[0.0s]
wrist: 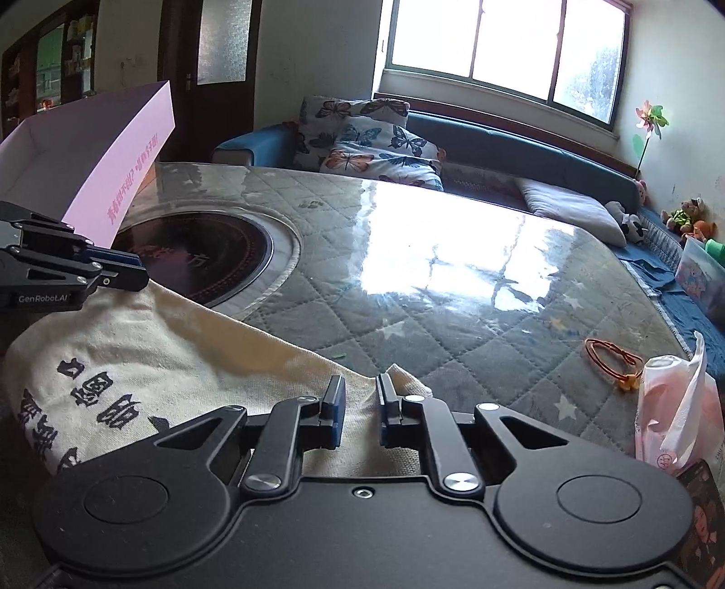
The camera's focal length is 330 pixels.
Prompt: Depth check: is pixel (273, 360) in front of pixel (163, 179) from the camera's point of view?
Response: Yes

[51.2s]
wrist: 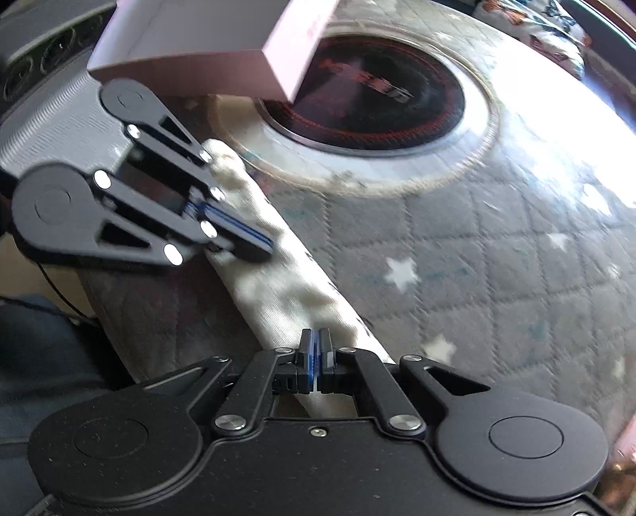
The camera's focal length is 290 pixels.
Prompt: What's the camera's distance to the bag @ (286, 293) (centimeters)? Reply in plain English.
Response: About 18.4cm from the camera.

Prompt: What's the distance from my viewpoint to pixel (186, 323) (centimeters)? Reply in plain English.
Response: Somewhere near 20.2cm.

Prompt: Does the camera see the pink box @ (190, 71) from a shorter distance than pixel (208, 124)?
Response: Yes

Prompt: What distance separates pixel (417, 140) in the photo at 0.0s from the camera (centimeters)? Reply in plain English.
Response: Maybe 171.8cm.

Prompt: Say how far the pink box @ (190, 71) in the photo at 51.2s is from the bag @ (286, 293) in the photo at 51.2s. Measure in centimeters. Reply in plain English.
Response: roughly 23.9cm

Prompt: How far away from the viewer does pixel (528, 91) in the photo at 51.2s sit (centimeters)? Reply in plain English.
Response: Maybe 27.4cm.

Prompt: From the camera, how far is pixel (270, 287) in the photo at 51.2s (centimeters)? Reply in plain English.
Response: Approximately 18.6cm.

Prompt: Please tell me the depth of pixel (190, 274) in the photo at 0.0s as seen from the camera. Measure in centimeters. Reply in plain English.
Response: Depth: 29.4cm.

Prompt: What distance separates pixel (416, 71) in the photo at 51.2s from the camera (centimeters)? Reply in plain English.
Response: Pixel (416, 71) in the photo at 51.2s sits about 28.8cm away.

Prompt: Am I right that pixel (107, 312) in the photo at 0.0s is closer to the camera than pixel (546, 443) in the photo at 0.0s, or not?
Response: No

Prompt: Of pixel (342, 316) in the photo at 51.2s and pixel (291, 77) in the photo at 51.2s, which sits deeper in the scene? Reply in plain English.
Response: Pixel (291, 77) in the photo at 51.2s is the farther one.

